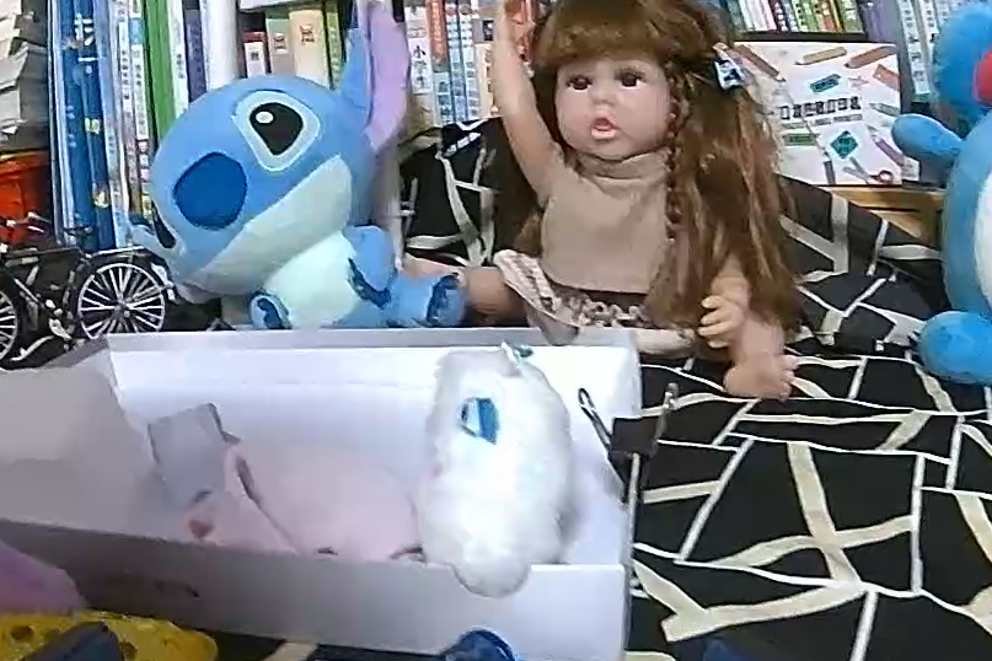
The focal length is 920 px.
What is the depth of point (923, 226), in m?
0.541
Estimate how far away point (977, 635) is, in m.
0.243
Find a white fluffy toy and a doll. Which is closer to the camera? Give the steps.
White fluffy toy: at (497, 457), depth ≈ 26.7 cm
Doll: at (648, 164), depth ≈ 48.4 cm
Comparison: 26.7 < 48.4
Closer to the camera: white fluffy toy
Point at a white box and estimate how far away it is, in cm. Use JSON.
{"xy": [360, 391], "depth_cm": 47.5}
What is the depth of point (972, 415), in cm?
39.0
